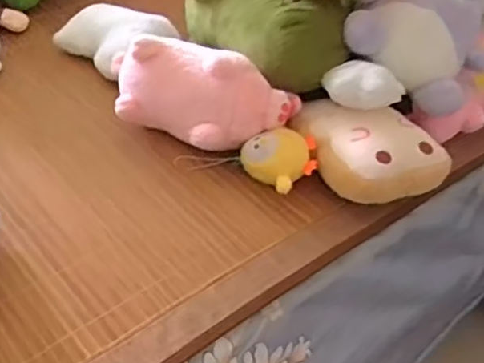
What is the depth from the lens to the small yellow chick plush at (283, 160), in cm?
77.9
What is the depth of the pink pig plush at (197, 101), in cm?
77.9
